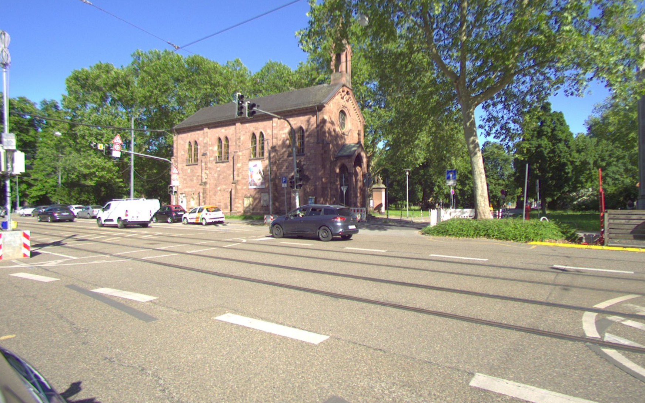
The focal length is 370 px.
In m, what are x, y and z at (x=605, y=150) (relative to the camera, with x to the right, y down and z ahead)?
(42.16, -7.33, 54.47)

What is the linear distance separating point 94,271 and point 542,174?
156 feet

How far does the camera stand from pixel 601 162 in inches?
2119

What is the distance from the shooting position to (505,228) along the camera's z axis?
15635 millimetres

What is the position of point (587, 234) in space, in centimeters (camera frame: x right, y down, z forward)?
(1225, 149, 1704)

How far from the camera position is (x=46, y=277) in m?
8.30

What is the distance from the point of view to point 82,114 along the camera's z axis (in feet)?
163

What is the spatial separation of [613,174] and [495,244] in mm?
54533

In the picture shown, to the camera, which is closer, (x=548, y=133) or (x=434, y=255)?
(x=434, y=255)

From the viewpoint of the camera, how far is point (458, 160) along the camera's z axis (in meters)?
49.2

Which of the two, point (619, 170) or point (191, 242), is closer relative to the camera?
point (191, 242)

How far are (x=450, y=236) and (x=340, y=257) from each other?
7794 millimetres

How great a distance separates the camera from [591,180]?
5195 cm

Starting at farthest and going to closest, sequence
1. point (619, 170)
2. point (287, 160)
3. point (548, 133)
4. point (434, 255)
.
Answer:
point (619, 170) > point (548, 133) > point (287, 160) > point (434, 255)

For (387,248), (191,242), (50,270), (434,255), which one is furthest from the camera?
(191,242)

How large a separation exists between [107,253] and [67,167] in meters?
48.9

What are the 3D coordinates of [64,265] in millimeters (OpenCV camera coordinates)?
(-7051, 1695, 10202)

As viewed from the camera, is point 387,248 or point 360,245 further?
point 360,245

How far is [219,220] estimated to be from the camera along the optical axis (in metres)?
28.4

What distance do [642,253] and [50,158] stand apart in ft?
216

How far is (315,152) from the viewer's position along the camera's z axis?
3174 centimetres

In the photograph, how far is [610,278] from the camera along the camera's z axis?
24.6 ft

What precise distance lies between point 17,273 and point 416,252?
11.1 meters
